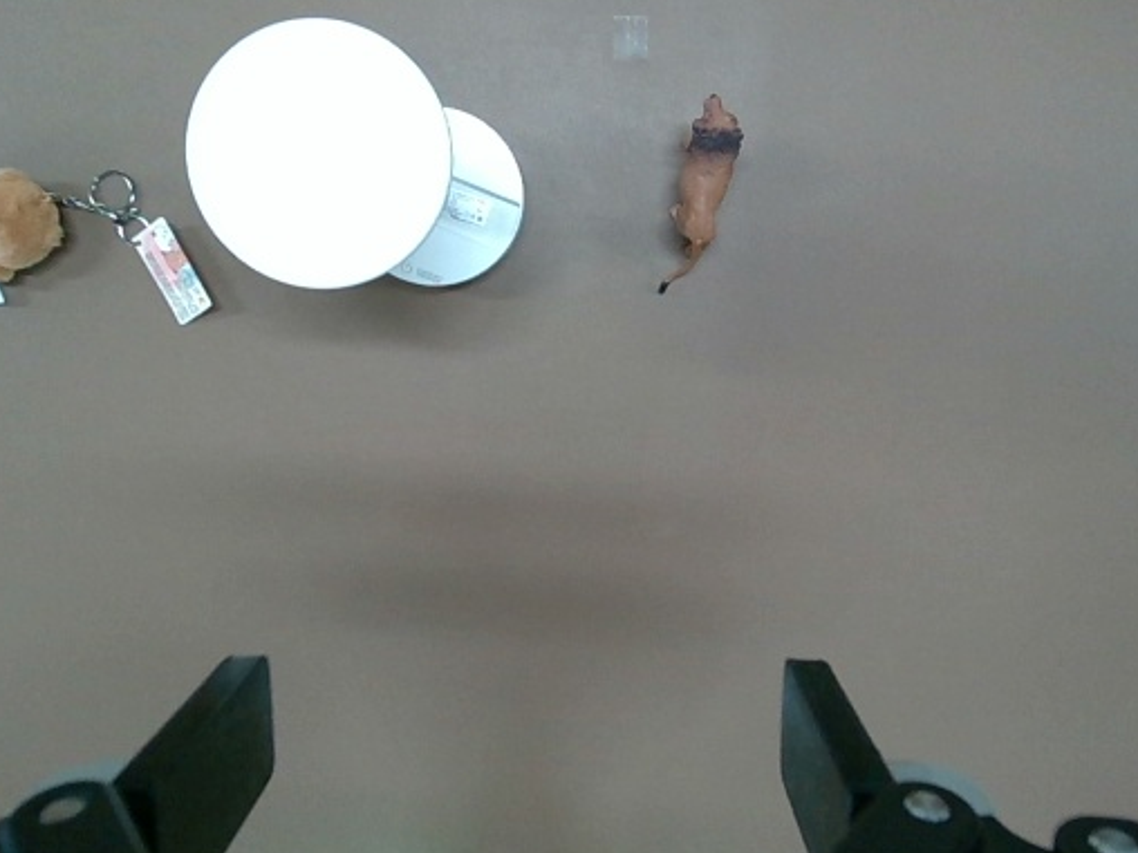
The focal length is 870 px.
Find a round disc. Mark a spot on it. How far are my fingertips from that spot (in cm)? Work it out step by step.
Where the fingertips would meet: pixel (530, 680), depth ≈ 16.4 cm
Round disc: pixel (314, 151), depth ≈ 38.2 cm
Ahead = object depth − fingertip depth = 38.2 − 16.4 = 21.8 cm
Right of the fingertips ≈ -10.9 cm
Down from the fingertips ≈ -15.1 cm
Total distance = √(ahead² + right² + down²) = √(21.8² + (-10.9)² + (-15.1)²) = 28.7 cm
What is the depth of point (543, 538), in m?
0.636
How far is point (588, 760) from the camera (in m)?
0.657
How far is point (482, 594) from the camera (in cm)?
63.9
